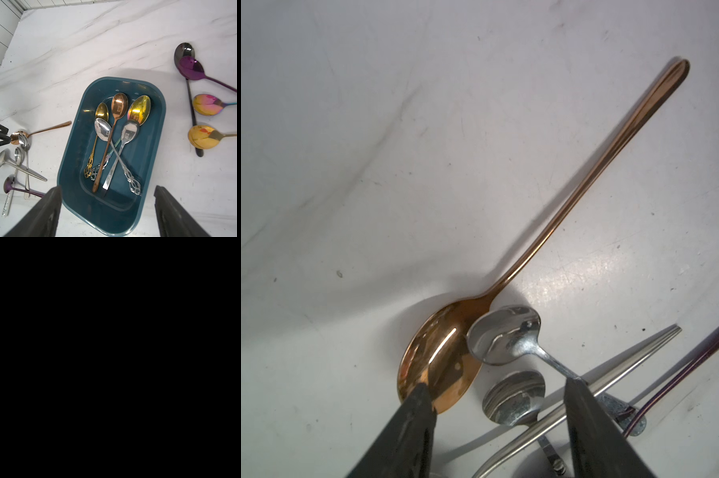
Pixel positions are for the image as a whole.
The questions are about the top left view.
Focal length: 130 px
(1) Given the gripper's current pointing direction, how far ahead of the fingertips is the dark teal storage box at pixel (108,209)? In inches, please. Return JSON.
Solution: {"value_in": 3.7}
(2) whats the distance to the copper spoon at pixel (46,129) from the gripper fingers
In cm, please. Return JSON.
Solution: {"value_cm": 33.9}
